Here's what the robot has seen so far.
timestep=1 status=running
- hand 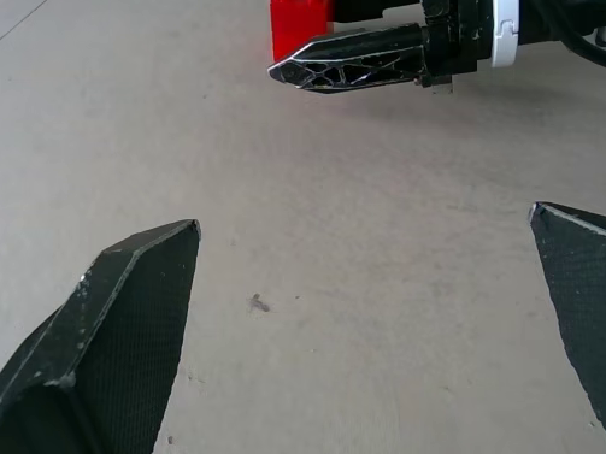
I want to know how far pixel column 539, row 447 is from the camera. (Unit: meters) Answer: 0.145 metres
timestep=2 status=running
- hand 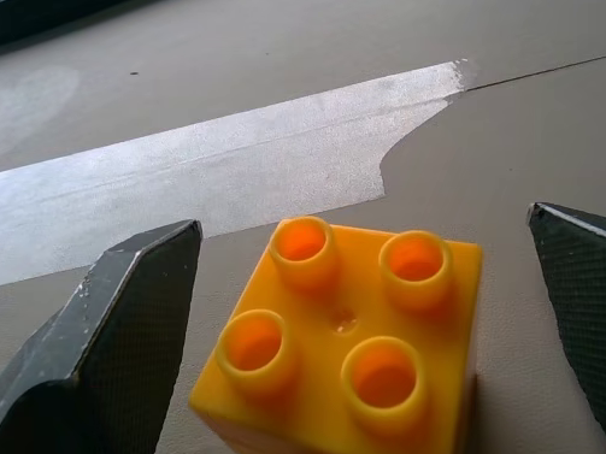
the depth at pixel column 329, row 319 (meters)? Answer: 0.079 metres
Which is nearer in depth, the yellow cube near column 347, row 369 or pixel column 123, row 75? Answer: The yellow cube near column 347, row 369
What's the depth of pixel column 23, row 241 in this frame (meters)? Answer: 0.178 metres
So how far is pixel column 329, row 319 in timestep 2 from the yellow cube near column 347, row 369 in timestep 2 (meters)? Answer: 0.014 metres
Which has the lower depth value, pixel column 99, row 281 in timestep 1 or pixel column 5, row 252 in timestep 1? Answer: Pixel column 99, row 281 in timestep 1
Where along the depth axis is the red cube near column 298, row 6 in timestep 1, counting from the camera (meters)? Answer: 0.218 metres
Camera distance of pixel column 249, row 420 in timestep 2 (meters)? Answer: 0.071 metres
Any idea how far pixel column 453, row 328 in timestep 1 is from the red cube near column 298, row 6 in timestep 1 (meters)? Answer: 0.158 metres
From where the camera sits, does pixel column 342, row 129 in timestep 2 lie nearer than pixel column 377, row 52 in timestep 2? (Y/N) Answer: Y
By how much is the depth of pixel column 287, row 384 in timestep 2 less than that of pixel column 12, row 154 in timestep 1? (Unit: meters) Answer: 0.176 metres
